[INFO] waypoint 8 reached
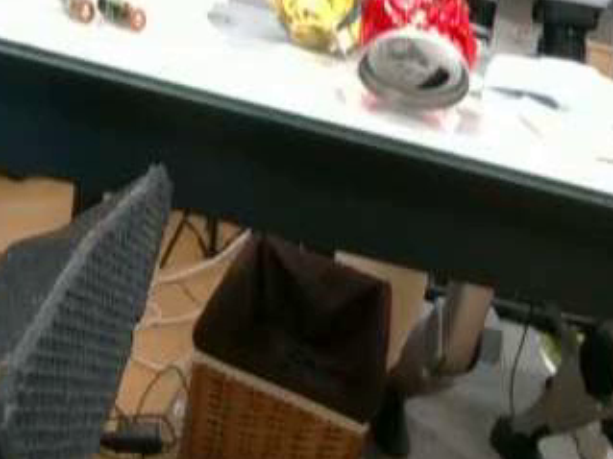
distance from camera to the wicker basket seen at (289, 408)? 1039 millimetres
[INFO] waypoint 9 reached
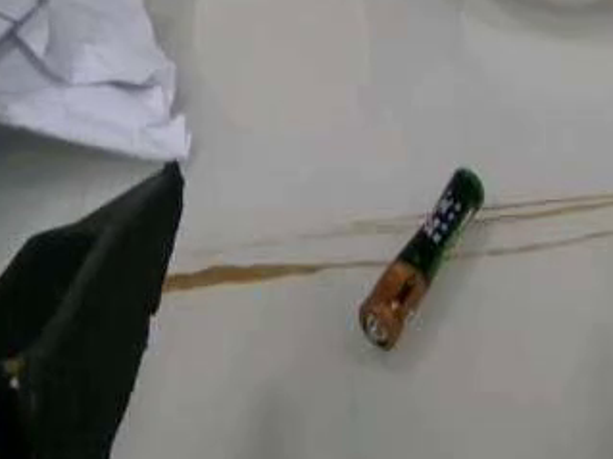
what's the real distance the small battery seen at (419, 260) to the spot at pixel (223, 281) 54 millimetres
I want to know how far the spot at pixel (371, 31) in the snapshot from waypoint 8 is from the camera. 284 millimetres
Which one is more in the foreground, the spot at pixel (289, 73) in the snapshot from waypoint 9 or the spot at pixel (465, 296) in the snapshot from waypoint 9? the spot at pixel (465, 296) in the snapshot from waypoint 9
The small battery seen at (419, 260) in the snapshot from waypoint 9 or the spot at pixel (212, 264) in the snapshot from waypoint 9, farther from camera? the spot at pixel (212, 264) in the snapshot from waypoint 9
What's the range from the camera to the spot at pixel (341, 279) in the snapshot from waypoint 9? 160 millimetres
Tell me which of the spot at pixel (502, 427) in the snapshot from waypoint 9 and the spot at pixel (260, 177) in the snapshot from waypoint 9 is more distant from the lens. the spot at pixel (260, 177) in the snapshot from waypoint 9
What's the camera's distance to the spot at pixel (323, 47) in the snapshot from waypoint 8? 446 millimetres
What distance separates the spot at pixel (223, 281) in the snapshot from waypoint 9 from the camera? 169 millimetres
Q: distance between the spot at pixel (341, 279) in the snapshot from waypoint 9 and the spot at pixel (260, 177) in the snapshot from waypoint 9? 43 millimetres
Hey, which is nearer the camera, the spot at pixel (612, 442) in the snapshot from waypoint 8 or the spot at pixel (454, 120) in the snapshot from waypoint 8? the spot at pixel (454, 120) in the snapshot from waypoint 8
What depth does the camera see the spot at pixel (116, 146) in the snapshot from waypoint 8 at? 281 millimetres
